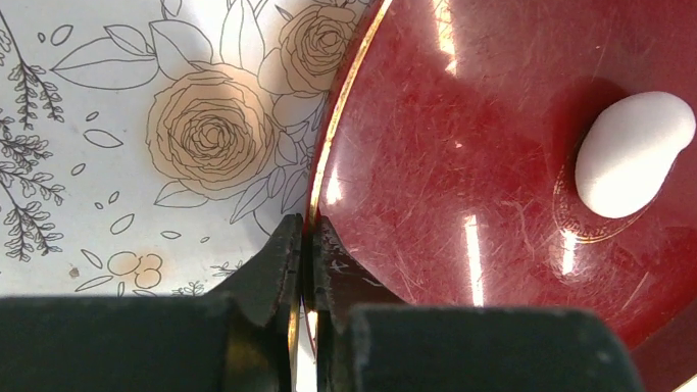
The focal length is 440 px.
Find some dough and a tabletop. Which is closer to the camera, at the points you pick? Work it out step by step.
Dough: pixel (635, 154), depth ≈ 15.7 cm
Tabletop: pixel (31, 41), depth ≈ 10.8 cm
Compare the depths: 10.8 < 15.7
Closer to the camera: tabletop
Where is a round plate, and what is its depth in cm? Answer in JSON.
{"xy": [489, 73], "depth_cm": 14.6}
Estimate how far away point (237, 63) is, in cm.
12.5
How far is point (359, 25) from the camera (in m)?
0.122
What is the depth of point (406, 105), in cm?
13.9
